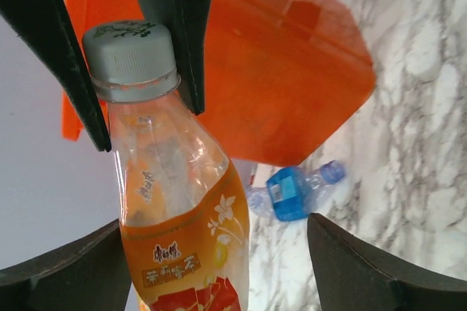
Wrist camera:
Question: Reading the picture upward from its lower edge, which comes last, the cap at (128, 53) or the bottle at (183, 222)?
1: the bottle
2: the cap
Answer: 2

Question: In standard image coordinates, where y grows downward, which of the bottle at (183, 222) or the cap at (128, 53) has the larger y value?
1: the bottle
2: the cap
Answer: 1

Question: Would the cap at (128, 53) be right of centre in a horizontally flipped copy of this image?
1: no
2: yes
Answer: 2

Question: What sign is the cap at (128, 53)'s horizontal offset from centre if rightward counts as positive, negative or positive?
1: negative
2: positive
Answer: 1

